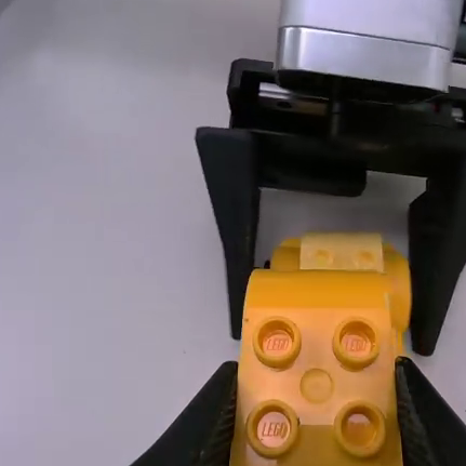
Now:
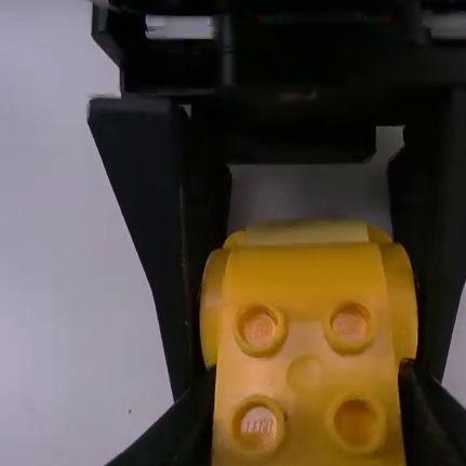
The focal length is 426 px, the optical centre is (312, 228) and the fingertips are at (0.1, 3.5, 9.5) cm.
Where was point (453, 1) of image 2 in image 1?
[445, 99]
